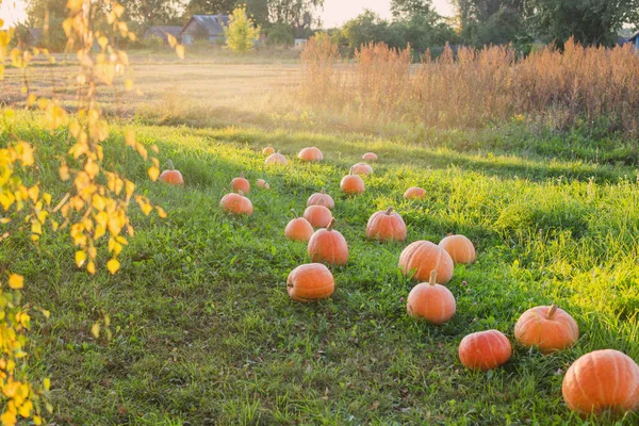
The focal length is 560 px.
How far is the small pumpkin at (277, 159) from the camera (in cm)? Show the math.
Edge pixels: (264, 160), (287, 160)
True size ~ 31.6 cm
Size in pixels = 287 - 264 = 23 px
Depth = focal length * true size / size in pixels = 560 * 31.6 / 23 = 769.4 cm
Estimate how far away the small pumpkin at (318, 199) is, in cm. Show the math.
Edge pixels: (306, 202), (334, 202)
True size ~ 29.4 cm
Size in pixels = 334 - 306 = 28 px
Depth = focal length * true size / size in pixels = 560 * 29.4 / 28 = 588.0 cm
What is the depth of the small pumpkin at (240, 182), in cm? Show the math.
Edge pixels: (236, 177), (245, 193)
True size ~ 21.0 cm
Size in pixels = sqrt((245 - 236)**2 + (193 - 177)**2) = 18 px
Depth = focal length * true size / size in pixels = 560 * 21.0 / 18 = 653.3 cm
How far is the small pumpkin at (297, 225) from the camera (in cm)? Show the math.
Edge pixels: (290, 210), (313, 230)
True size ~ 27.2 cm
Size in pixels = sqrt((313 - 290)**2 + (230 - 210)**2) = 30 px
Depth = focal length * true size / size in pixels = 560 * 27.2 / 30 = 507.7 cm
